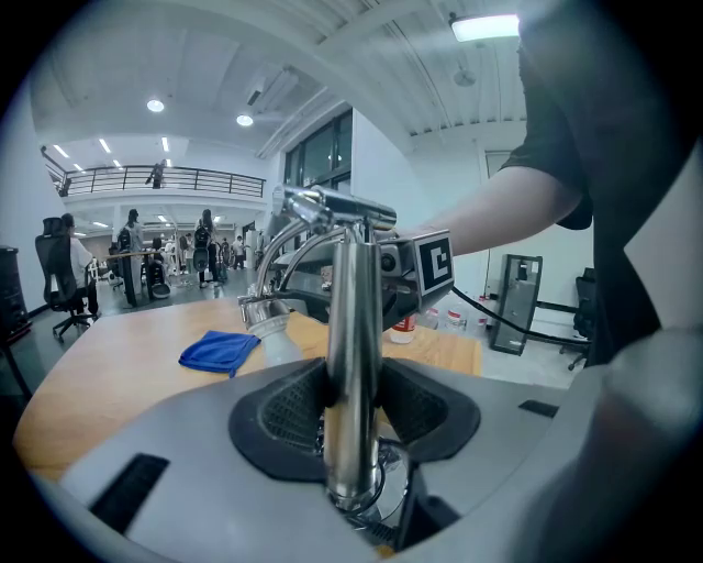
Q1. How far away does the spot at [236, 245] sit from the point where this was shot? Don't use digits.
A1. Four hundred eighty centimetres

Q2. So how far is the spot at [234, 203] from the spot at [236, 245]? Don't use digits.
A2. One hundred forty-two centimetres

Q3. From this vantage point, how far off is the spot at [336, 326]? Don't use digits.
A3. Nine centimetres

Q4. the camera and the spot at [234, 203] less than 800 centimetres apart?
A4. Yes

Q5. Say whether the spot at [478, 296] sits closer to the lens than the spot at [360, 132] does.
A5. Yes

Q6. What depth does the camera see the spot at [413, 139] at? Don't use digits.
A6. Two hundred fifteen centimetres

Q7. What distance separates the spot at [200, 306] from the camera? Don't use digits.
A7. Fifty-six centimetres

